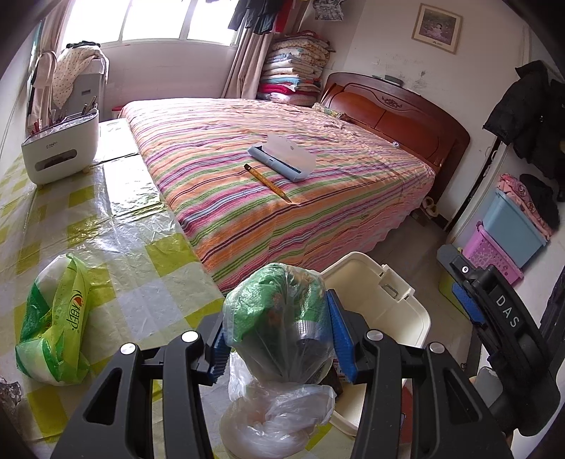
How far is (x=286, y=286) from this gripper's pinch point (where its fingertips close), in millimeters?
33

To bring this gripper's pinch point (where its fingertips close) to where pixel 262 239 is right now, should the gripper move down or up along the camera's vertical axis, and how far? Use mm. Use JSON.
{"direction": "up", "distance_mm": 34}

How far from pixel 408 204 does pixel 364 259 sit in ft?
3.421

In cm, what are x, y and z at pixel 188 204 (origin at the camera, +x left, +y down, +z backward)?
(15.3, -5.7, -32.7)

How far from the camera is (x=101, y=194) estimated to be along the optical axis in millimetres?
276

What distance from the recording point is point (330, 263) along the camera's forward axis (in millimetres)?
632

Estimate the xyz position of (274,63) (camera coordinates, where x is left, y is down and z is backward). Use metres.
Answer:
(0.099, -2.171, -2.014)

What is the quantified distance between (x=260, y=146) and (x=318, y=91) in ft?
7.840

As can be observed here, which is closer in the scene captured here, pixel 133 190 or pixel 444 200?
pixel 133 190

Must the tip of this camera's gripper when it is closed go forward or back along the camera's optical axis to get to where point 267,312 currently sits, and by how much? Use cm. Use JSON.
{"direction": "back", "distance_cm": 4.6}

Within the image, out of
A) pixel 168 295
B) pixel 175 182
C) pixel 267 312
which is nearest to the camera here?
pixel 267 312

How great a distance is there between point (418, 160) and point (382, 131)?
19.26 inches

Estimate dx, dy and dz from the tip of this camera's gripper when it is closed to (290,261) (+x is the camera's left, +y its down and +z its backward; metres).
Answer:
(-0.015, 0.009, -0.295)

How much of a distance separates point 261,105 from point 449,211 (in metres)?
1.907

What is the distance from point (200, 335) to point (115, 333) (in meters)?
0.153

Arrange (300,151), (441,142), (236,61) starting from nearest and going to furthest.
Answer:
(300,151), (441,142), (236,61)

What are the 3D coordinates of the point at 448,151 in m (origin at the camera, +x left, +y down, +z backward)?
(-1.466, -0.776, -1.379)

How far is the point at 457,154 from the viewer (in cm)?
137.0

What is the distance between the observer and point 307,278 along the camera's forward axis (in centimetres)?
11.0

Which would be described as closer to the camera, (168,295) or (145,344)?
(145,344)

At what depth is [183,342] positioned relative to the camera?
68 mm

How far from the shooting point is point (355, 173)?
0.620 m

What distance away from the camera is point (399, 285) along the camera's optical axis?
0.295m

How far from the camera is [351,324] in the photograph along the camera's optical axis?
84 mm

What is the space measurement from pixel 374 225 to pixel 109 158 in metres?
0.887

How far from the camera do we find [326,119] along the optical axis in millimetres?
1503

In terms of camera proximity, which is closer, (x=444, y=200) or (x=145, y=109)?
(x=145, y=109)
